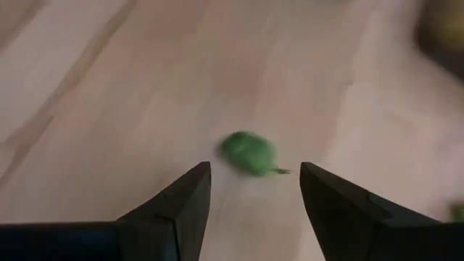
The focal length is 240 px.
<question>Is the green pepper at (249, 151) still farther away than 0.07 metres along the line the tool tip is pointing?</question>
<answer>Nope</answer>
